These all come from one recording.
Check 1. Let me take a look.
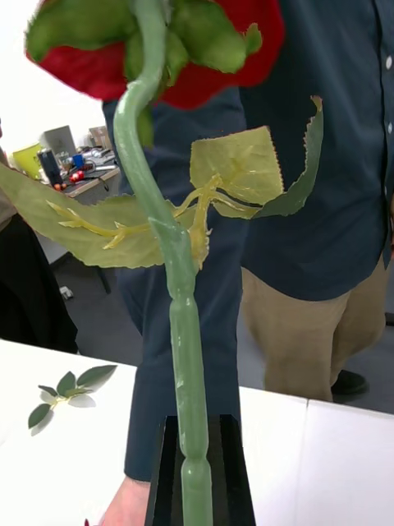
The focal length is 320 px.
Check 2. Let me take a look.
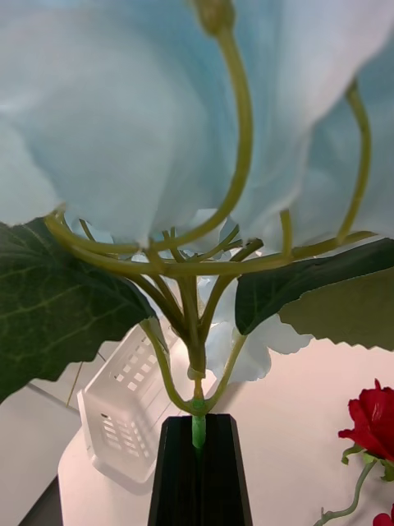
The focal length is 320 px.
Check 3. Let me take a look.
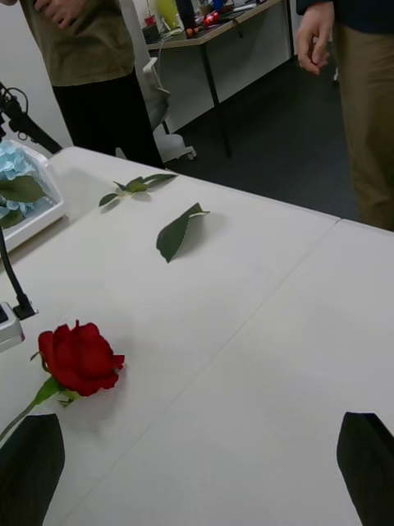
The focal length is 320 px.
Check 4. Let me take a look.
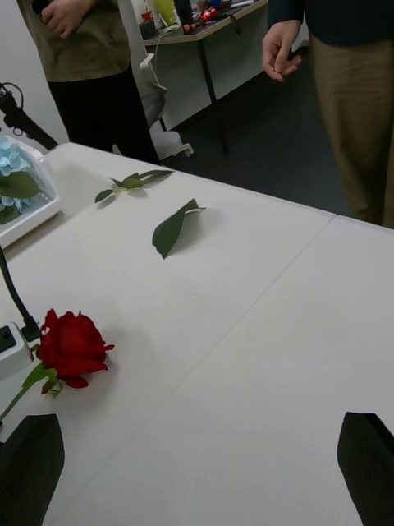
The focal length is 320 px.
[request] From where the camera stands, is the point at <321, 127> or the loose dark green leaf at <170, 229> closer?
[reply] The loose dark green leaf at <170, 229> is closest.
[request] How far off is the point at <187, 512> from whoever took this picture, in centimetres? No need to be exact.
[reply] Maybe 24cm.
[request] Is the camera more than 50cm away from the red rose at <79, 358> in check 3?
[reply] Nope
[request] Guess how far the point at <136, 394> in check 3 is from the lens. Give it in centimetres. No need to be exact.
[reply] I'd say 33cm.
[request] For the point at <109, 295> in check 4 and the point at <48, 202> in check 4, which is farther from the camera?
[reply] The point at <48, 202> in check 4 lies farther out.
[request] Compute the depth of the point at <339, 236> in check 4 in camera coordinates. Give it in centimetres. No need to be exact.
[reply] The camera is 39cm from the point at <339, 236> in check 4.
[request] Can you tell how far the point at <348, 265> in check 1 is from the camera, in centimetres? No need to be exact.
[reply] The camera is 46cm from the point at <348, 265> in check 1.
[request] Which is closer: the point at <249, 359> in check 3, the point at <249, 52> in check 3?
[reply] It's the point at <249, 359> in check 3.
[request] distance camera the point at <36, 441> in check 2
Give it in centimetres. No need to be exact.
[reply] 206cm.
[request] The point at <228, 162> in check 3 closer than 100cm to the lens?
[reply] Nope
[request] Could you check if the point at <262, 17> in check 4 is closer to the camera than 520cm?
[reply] Yep
